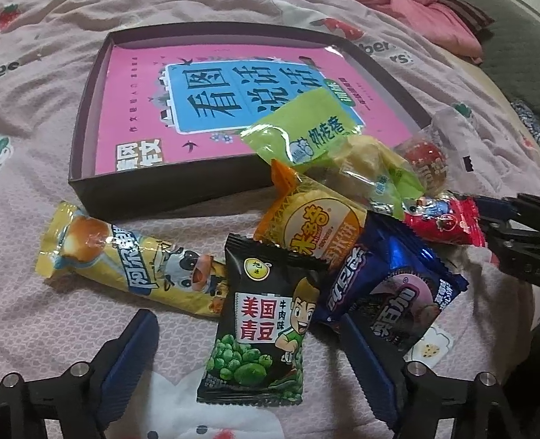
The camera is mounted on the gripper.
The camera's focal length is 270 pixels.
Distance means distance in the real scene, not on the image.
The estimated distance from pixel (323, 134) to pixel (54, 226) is 15 centimeters.
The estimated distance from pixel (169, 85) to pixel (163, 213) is 14 centimeters.
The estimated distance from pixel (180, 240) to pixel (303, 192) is 7 centimeters.
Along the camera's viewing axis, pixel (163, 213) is 14 centimeters out.
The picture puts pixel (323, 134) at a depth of 15 centimeters.
